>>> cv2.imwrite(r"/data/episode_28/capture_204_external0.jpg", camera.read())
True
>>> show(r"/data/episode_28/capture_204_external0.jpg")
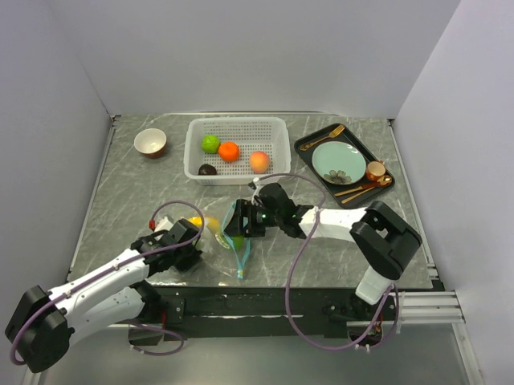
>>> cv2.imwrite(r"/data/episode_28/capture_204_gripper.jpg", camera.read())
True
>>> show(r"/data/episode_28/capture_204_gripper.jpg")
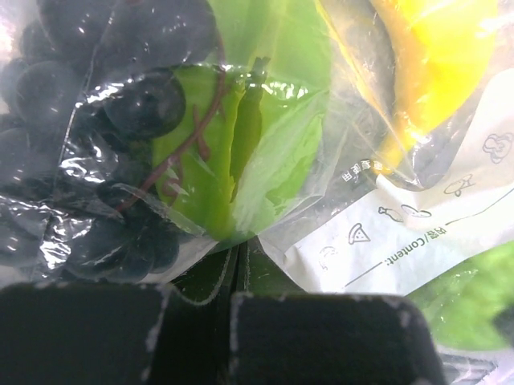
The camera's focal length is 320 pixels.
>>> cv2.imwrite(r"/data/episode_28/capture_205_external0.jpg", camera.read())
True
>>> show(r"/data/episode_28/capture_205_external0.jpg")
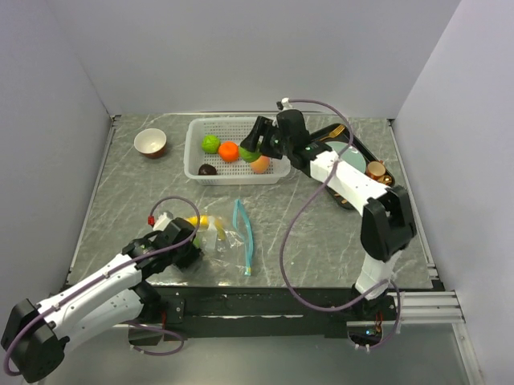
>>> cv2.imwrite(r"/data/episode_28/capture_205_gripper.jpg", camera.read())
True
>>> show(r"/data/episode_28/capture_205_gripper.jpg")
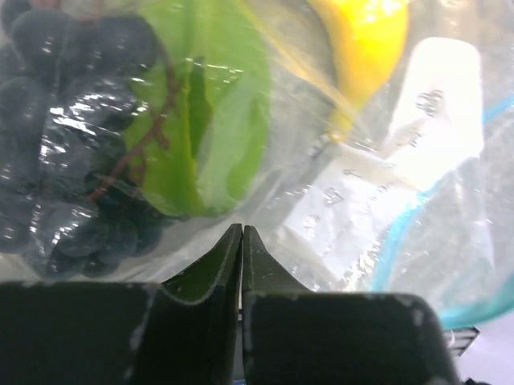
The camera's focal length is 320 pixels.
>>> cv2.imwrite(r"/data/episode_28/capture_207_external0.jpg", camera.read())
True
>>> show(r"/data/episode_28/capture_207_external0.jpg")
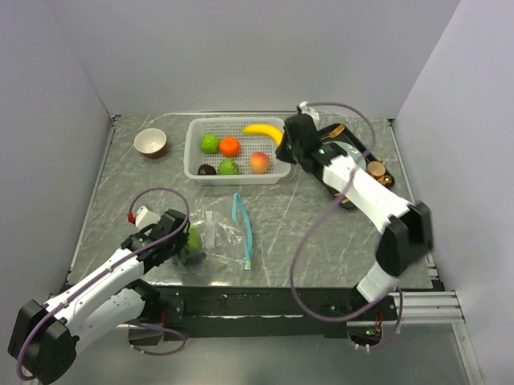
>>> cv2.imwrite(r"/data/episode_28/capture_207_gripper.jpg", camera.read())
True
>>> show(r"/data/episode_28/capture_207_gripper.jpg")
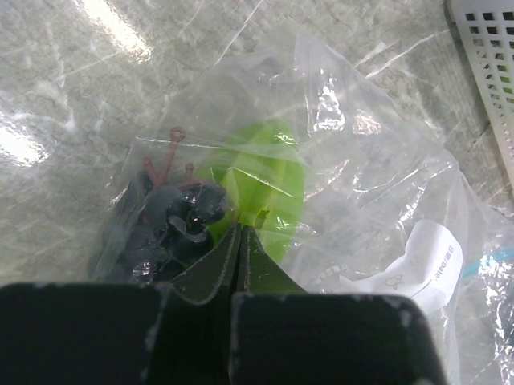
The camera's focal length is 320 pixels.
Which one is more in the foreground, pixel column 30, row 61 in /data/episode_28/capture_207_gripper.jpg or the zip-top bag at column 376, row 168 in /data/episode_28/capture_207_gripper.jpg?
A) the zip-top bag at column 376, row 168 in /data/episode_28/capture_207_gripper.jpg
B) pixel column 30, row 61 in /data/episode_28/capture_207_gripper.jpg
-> B)
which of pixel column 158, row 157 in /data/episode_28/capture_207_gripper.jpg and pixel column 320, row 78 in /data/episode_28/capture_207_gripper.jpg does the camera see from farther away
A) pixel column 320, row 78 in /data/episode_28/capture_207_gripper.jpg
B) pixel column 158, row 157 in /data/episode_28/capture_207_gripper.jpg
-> A)
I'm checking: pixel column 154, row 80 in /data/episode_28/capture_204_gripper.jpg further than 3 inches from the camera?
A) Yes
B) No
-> A)
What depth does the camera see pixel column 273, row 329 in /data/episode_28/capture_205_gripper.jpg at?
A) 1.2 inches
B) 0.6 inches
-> A)
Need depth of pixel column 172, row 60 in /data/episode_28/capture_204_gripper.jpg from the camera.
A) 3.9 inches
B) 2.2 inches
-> A)
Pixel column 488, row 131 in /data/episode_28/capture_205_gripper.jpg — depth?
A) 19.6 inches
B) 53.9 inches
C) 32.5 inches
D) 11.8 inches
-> D)
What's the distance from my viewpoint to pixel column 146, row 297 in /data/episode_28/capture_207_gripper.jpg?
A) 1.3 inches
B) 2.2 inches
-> A)
